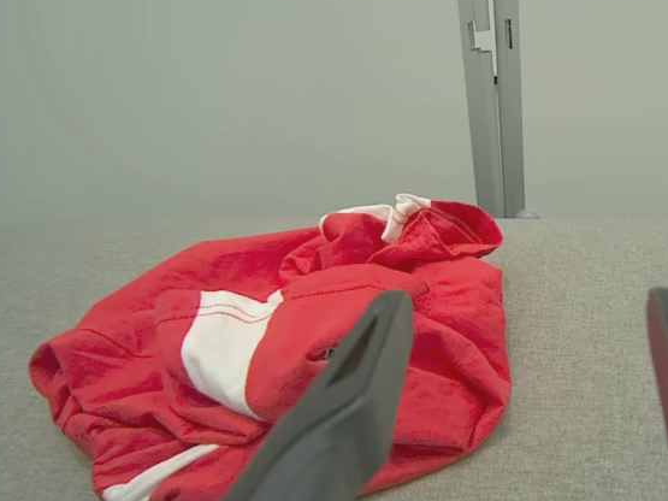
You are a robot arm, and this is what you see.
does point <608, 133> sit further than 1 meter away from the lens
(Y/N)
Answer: N
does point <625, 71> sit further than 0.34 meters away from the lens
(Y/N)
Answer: Y
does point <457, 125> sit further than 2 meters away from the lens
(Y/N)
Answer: N
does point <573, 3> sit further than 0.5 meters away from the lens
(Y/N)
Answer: Y
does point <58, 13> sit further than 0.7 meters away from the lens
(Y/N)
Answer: Y
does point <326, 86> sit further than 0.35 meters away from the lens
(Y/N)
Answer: Y
